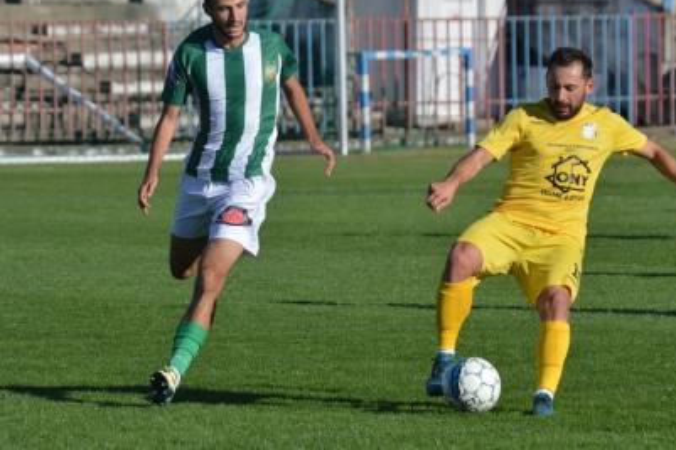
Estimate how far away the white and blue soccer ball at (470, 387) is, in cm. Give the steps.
Endpoints: (446, 385), (501, 385)
Real span ~ 22.8 cm
Span in the image = 501 - 446 = 55 px
Focal length ~ 4270 px
Distance = focal length * real span / span in the image = 4270 * 22.8 / 55 = 1770.1 cm
